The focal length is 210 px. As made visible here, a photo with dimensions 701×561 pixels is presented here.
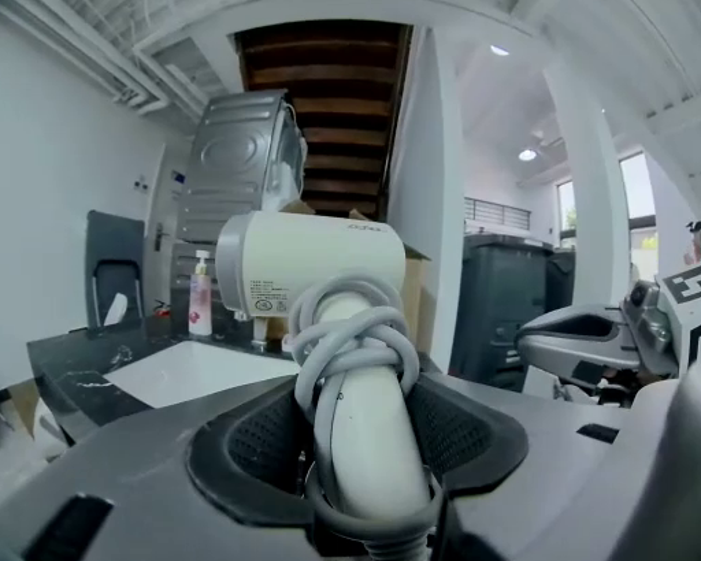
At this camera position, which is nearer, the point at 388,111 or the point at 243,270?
the point at 243,270

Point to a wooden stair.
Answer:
(322, 75)

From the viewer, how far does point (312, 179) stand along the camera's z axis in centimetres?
213.8

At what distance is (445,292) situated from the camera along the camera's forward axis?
0.80 m

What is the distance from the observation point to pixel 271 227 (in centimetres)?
11.0

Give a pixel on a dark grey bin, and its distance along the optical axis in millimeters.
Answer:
(514, 294), 871 millimeters

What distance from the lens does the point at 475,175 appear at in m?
2.90

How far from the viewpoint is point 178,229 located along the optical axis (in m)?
0.86

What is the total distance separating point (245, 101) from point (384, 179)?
149.4 centimetres

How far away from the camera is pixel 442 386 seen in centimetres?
7.7

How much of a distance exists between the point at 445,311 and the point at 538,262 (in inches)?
25.52

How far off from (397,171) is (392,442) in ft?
7.40

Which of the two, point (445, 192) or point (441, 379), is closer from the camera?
point (441, 379)

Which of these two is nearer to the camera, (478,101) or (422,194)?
(422,194)

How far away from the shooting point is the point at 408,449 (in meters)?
0.06

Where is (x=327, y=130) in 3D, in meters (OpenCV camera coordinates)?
(-0.213, -1.370, 1.634)

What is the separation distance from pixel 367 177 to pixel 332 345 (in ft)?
7.48

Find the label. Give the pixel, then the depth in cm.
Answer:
(270, 294), 11.1 cm

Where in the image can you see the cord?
(352, 333)

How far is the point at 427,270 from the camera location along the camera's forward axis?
94.0 cm

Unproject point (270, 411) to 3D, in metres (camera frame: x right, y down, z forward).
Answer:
(-0.029, 0.048, 0.066)
